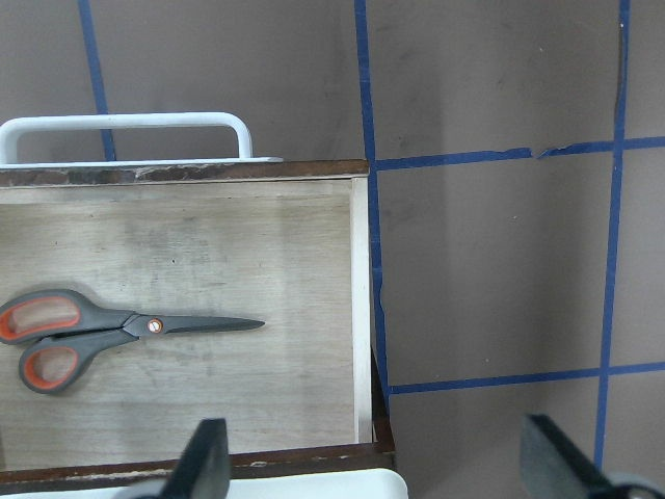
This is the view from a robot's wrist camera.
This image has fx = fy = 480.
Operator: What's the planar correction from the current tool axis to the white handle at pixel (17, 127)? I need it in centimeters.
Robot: The gripper should go 22.0 centimeters to the left and 12.4 centimeters up.
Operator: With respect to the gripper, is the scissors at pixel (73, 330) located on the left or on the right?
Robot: It's left for the scissors at pixel (73, 330).
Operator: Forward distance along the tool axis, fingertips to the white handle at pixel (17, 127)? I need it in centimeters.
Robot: Approx. 16.6 centimeters.
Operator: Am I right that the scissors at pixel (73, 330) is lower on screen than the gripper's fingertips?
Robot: No.
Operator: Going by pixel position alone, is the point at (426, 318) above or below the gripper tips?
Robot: The point at (426, 318) appears above the gripper tips in the frame.
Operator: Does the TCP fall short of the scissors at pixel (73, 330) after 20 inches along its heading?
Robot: no
